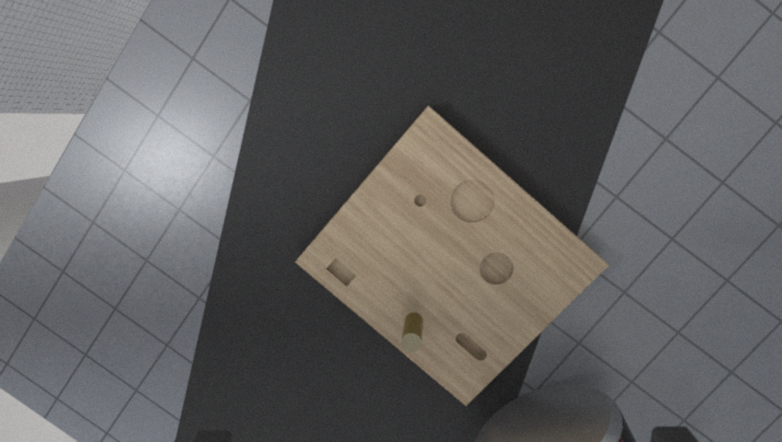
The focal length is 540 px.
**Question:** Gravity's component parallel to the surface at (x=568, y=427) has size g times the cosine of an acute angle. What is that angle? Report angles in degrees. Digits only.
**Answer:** 0

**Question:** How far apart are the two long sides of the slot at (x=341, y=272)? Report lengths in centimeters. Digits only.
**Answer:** 0.9

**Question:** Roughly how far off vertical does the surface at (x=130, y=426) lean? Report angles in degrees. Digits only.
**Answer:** 90

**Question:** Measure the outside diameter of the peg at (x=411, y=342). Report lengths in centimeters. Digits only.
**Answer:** 1.1

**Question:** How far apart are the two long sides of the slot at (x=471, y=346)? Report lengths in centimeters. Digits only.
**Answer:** 0.7

